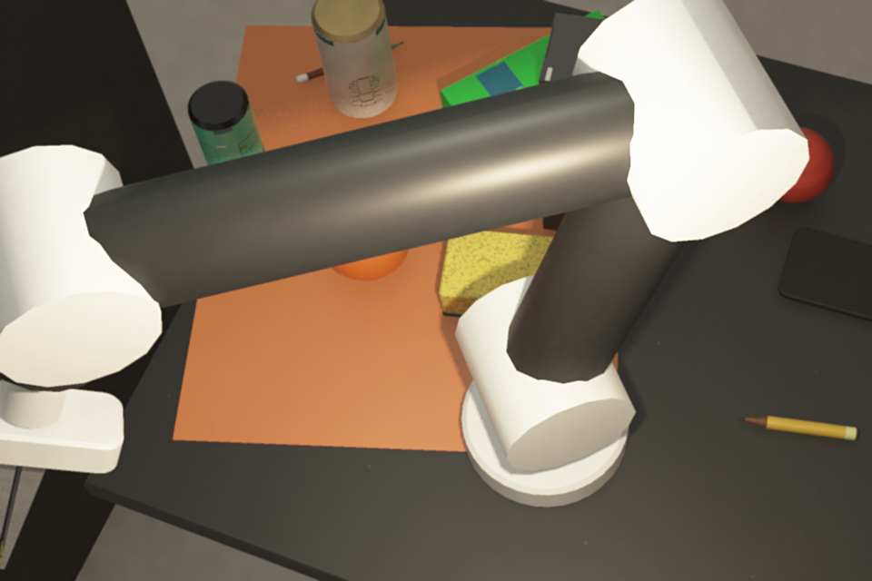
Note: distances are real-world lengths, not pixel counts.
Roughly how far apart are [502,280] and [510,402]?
19.5cm

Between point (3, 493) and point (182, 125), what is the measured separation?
1.560 metres

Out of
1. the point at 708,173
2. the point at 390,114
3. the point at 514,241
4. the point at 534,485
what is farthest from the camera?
the point at 390,114

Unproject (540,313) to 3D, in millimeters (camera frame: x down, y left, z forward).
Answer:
(16, -72, 1011)

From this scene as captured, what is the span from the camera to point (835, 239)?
1.265 meters

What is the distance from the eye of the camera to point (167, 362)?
1.268 m

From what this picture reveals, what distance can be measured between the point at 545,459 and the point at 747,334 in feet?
0.795

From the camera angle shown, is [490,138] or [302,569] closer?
[490,138]

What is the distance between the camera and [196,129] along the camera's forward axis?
1.235 metres

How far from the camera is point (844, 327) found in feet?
4.044

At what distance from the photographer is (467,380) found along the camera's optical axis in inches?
48.65

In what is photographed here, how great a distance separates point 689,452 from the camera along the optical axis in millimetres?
1189

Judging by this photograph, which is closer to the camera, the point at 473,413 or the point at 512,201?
the point at 512,201

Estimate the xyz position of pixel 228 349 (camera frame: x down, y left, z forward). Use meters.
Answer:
(0.051, 0.182, 1.269)

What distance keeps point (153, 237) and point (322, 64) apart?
500 millimetres

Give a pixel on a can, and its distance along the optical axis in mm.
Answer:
[355, 55], 1290 mm

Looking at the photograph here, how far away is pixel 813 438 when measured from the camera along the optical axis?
1.186 metres

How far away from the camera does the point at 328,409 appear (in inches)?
48.54
